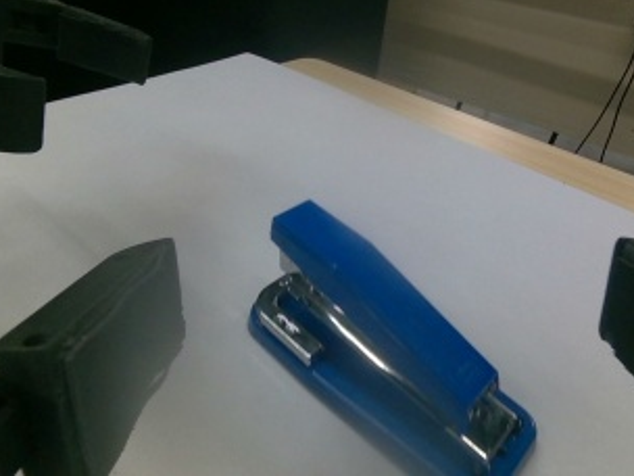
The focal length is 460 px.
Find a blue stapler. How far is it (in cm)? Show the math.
Pixel: (345, 322)
Opposite edges: (333, 409), (431, 306)
Span in pixels = √((431 − 333)² + (409 − 306)²) = 142 px
Real span ≈ 6.0 cm
Depth = focal length × real span / span in pixels = 460 × 6.0 / 142 = 19.4 cm
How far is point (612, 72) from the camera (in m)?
1.227
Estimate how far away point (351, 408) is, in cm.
18.2
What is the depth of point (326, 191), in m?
0.324
